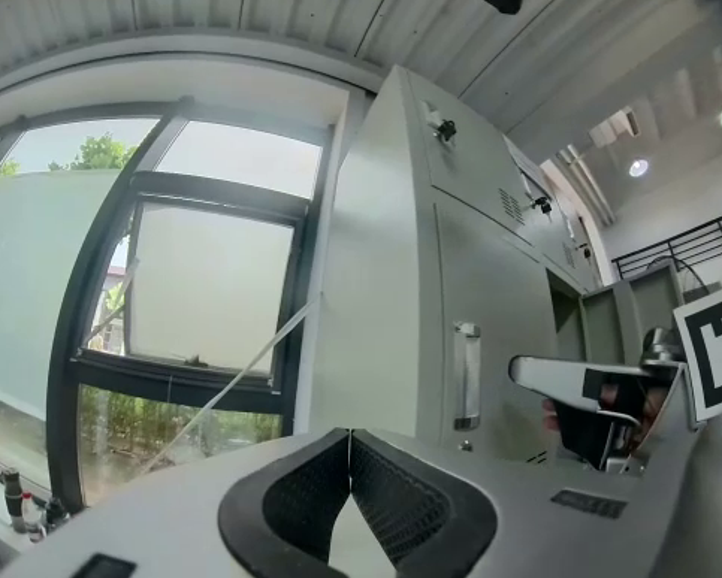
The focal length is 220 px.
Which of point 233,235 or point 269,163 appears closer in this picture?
point 233,235

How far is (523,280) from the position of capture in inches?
12.36

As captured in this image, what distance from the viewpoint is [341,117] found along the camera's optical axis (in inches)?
44.54

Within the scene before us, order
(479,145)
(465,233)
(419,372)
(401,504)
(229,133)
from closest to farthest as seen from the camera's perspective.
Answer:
(401,504)
(419,372)
(465,233)
(479,145)
(229,133)

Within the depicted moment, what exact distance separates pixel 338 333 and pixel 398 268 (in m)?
0.21

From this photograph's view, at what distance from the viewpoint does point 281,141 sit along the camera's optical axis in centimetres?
125.1

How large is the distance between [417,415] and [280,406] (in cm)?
70.9

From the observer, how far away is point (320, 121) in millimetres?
1254

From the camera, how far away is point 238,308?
0.93 meters

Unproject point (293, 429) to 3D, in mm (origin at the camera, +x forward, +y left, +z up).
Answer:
(688, 239, -498)

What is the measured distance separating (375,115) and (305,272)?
0.64 meters

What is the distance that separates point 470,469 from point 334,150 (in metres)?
1.32

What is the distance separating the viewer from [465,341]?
8.56 inches

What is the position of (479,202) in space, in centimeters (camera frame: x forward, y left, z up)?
(32.4, -18.2, 13.7)

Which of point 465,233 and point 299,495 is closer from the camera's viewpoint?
point 299,495

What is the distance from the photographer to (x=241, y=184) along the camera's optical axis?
3.131 ft

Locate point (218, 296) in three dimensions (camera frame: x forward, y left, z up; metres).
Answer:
(0.911, 0.638, -0.022)

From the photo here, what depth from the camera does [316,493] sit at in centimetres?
6.7

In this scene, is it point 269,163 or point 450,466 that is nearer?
point 450,466

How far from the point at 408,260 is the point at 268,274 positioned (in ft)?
2.96

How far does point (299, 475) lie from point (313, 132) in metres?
1.67

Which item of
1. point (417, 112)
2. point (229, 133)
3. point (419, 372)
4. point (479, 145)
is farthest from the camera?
point (229, 133)

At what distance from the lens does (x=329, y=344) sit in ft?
1.52
